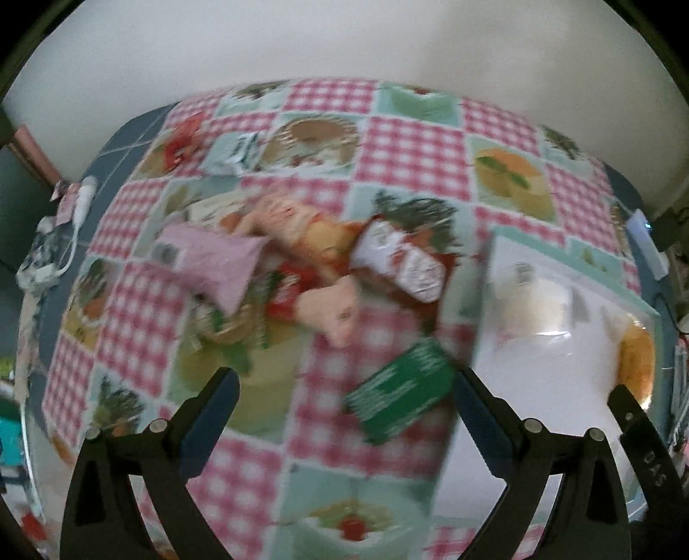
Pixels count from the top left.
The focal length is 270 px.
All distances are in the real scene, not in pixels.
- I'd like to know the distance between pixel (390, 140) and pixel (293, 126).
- roughly 0.121 m
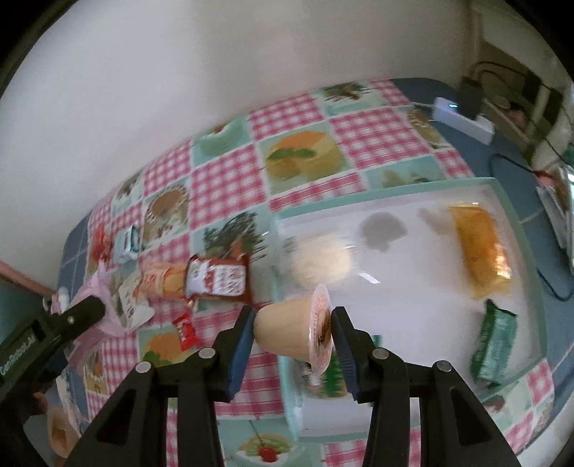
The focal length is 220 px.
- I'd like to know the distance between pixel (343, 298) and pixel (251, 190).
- roughly 0.184 m
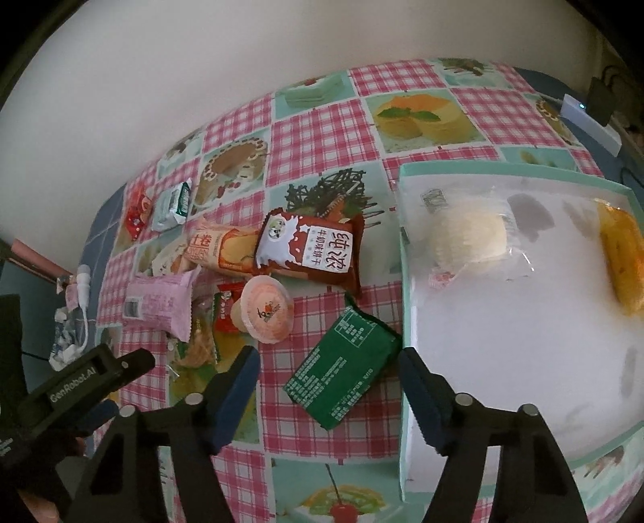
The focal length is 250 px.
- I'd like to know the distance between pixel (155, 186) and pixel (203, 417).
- roughly 0.432 m
